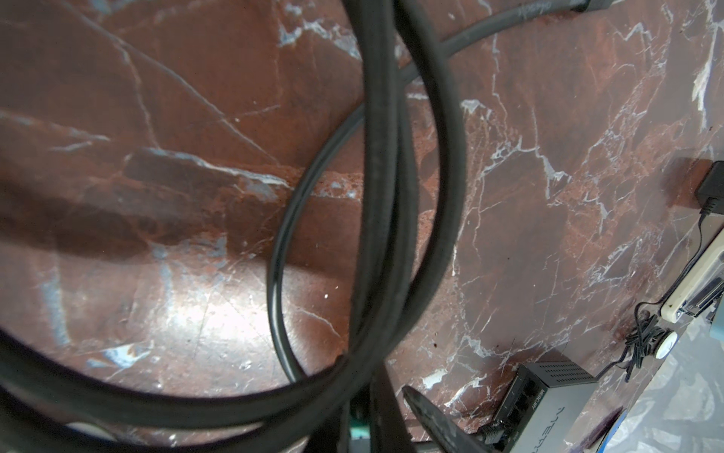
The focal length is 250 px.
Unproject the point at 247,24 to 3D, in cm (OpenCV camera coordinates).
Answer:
(-3.5, -5.8, 7.9)

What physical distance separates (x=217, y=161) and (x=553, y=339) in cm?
30.0

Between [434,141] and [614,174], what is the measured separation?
0.169 meters

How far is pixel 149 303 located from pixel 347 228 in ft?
0.258

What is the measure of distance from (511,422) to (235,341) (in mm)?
246

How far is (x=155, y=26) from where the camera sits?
7.1 centimetres

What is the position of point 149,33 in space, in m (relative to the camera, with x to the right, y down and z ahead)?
(-0.059, -0.050, 0.071)

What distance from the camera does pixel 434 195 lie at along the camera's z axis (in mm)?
129

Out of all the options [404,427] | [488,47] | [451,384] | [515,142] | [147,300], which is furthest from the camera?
[451,384]

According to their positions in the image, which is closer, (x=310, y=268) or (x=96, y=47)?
(x=96, y=47)

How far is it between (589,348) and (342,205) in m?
0.343

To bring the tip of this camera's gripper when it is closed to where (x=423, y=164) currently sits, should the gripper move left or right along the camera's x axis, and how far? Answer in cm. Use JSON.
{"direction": "right", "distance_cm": 3.0}

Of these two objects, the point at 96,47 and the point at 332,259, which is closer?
the point at 96,47

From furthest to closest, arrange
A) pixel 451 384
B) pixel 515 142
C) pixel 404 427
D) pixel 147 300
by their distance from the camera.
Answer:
1. pixel 451 384
2. pixel 515 142
3. pixel 147 300
4. pixel 404 427

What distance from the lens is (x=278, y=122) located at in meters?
0.091

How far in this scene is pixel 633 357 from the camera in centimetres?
33.0

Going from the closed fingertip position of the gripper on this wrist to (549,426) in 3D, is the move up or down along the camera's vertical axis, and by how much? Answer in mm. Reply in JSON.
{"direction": "down", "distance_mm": 122}

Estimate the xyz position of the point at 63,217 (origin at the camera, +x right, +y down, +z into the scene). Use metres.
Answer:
(-0.089, -0.002, 0.076)

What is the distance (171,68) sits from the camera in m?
0.075

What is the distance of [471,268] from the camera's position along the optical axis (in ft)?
0.521

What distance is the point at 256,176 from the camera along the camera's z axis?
0.093m

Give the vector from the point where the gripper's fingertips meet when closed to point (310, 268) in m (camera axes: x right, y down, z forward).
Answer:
(-0.022, -0.033, 0.020)

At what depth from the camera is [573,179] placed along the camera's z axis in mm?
171

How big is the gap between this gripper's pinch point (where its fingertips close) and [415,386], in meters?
0.103

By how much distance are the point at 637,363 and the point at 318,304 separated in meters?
0.451

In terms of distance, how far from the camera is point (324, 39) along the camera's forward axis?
8.8 centimetres

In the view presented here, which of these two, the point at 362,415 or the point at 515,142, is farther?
the point at 515,142
